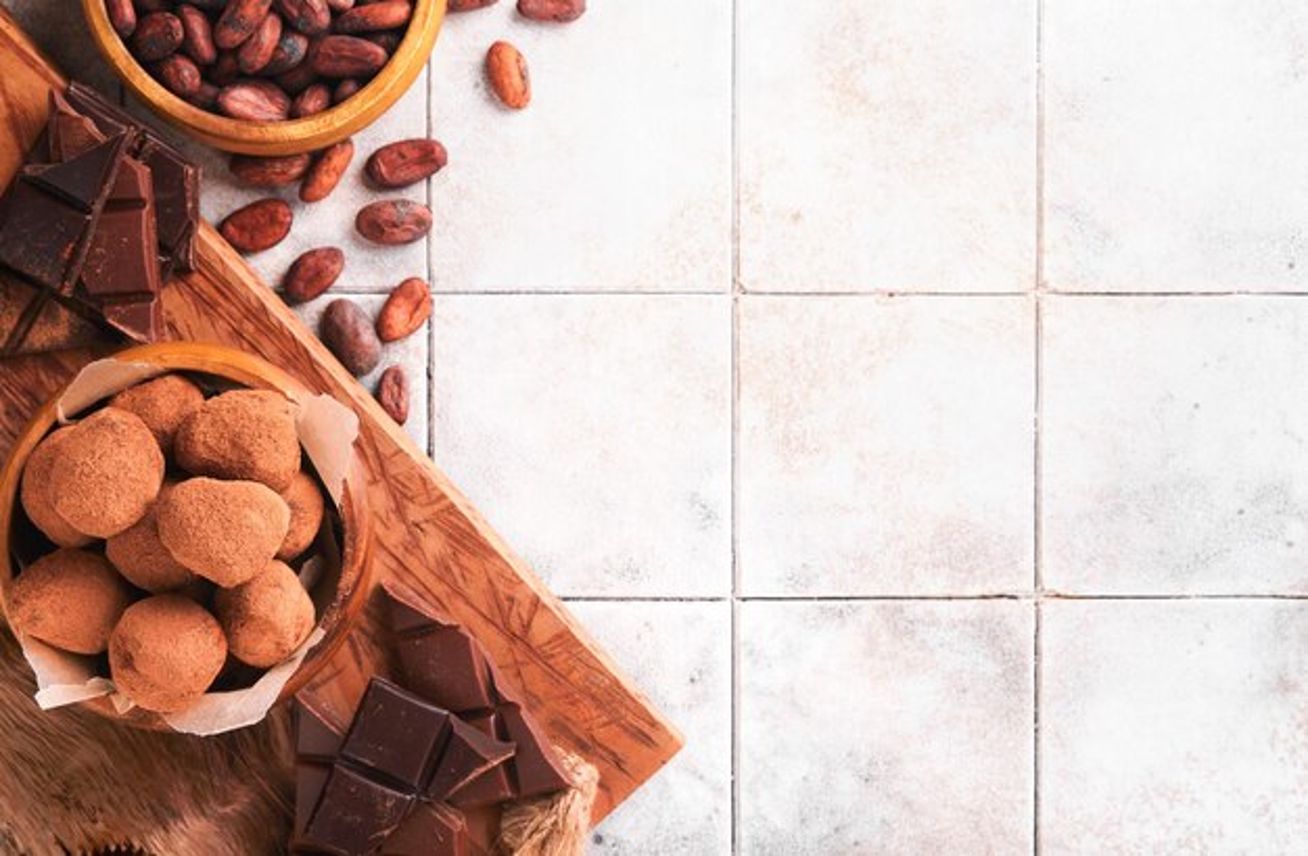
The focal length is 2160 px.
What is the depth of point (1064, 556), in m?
0.749
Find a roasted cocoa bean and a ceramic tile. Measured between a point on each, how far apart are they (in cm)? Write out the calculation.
Roasted cocoa bean: at (268, 170), depth ≈ 70.7 cm
Ceramic tile: at (886, 445), depth ≈ 74.3 cm
Gap across the image ≈ 22.6 cm
Depth gap = 74.3 - 70.7 = 3.6 cm
Straight-line distance = sqrt(gap across the image^2 + depth gap^2) = sqrt(22.6^2 + 3.6^2) = 22.9 cm
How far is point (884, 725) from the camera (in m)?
0.747
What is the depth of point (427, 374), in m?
0.732
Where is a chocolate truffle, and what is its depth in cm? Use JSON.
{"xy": [222, 529], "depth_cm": 55.7}
